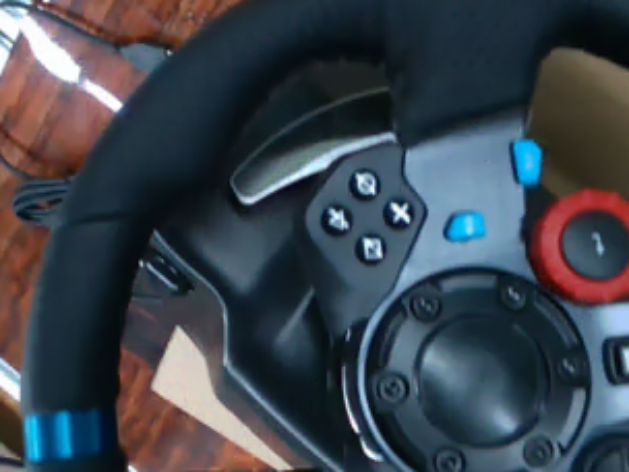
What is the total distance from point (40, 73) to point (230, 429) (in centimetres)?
25.4

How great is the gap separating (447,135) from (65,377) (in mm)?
139

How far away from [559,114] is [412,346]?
0.173 m

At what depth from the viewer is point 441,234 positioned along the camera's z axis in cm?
29.9

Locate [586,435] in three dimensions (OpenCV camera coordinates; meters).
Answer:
(0.084, 0.062, 0.294)

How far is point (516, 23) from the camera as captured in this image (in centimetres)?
29.6

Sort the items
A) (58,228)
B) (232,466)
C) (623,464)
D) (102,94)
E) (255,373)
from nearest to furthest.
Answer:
1. (58,228)
2. (623,464)
3. (255,373)
4. (102,94)
5. (232,466)

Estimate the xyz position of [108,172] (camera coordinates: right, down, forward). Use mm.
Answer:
(-60, -18, 271)

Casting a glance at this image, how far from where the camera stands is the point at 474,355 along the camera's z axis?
292mm

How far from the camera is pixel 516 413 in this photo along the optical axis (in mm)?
291

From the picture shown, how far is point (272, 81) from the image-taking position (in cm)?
28.8

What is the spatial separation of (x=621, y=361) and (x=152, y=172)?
0.512ft

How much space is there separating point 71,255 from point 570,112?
243mm

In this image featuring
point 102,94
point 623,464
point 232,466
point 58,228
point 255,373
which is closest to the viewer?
point 58,228

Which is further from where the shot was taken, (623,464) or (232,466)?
(232,466)

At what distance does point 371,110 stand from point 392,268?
0.072m

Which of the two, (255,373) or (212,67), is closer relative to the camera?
(212,67)

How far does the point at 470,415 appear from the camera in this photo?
29.0cm

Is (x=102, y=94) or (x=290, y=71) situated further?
(x=102, y=94)

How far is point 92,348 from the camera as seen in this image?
266 millimetres

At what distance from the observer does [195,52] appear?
0.279 meters

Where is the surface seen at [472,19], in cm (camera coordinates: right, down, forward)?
(4.9, -6.7, 29.4)

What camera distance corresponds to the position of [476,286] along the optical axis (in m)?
0.297
